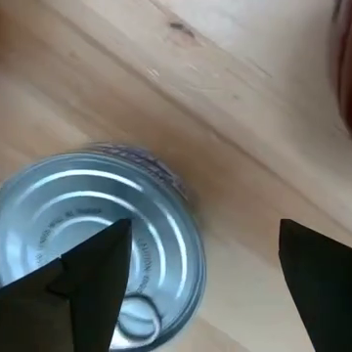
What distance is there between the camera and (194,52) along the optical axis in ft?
0.41

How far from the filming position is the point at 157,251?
4.48 inches

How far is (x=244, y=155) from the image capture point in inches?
5.23

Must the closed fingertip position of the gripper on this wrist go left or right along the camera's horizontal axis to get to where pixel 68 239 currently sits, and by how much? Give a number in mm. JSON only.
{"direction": "left", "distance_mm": 50}

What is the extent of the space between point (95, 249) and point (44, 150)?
77 millimetres

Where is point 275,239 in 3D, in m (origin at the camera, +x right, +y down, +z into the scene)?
(0.045, 0.029, 0.142)

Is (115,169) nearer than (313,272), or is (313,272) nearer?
(313,272)

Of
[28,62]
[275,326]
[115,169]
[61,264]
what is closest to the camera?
[61,264]

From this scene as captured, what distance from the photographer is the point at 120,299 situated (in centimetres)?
9.1

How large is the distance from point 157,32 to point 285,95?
56 millimetres

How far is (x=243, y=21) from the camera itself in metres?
0.12

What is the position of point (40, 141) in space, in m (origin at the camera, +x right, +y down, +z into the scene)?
(-0.060, -0.015, 0.138)

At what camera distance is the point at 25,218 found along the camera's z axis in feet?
0.38

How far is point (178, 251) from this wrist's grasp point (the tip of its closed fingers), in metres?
0.01

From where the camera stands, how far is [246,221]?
0.14 meters

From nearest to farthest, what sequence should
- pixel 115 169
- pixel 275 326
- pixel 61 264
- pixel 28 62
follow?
pixel 61 264 → pixel 115 169 → pixel 28 62 → pixel 275 326

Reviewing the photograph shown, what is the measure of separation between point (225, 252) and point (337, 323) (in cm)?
7.5

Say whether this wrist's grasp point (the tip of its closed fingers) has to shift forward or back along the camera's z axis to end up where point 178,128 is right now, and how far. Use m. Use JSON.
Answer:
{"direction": "forward", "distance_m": 0.023}

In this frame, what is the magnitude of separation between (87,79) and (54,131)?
0.03 metres

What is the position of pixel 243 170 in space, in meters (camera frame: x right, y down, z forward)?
(0.028, -0.002, 0.135)

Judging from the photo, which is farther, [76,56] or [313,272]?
[76,56]

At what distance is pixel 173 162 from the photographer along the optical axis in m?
0.14

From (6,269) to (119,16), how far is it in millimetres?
107

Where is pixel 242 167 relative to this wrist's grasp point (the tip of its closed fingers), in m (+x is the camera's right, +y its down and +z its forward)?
(0.018, -0.023, 0.025)

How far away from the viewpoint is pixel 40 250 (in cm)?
11.8

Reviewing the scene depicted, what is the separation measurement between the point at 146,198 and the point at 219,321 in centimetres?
8.5

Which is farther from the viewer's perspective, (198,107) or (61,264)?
(198,107)
